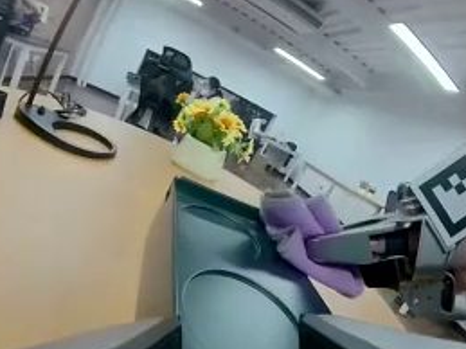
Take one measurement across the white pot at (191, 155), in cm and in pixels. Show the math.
Actual size ≈ 13.1 cm
Opposite edges: (174, 146), (222, 170)
Size in pixels = √((222 − 174)² + (170 − 146)²) = 54 px
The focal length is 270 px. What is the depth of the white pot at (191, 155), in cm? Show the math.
Distance = focal length × actual size / size in pixels = 270 × 13.1 / 54 = 65.5 cm
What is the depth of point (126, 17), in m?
4.42
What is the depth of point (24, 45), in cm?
182.9
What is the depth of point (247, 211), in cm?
31.4
